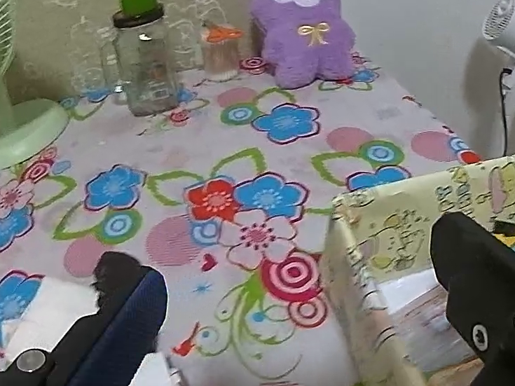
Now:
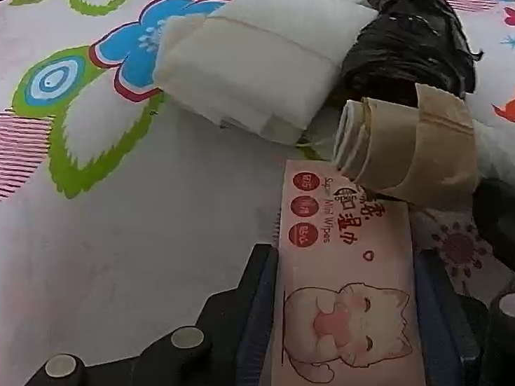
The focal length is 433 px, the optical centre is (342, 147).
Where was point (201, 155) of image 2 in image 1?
out of view
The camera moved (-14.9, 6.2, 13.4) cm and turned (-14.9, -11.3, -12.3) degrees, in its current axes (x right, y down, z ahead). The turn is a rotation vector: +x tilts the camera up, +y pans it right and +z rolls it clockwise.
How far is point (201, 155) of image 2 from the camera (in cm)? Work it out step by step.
In image 1: out of view, so can't triangulate
Estimated depth ≈ 15.8 cm
